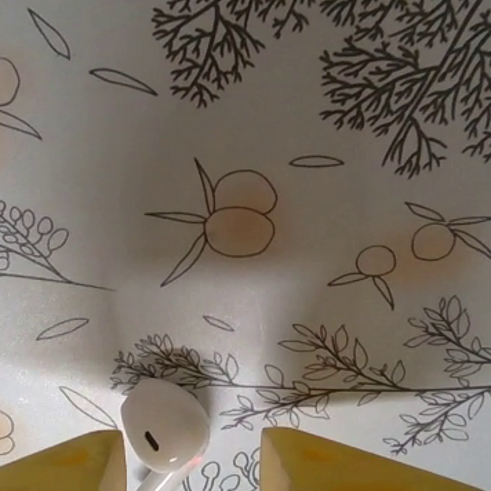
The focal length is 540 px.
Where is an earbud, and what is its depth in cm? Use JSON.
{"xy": [164, 421], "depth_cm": 9.4}
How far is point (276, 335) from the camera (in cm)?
9.5
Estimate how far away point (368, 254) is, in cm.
8.6
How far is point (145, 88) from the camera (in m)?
0.078
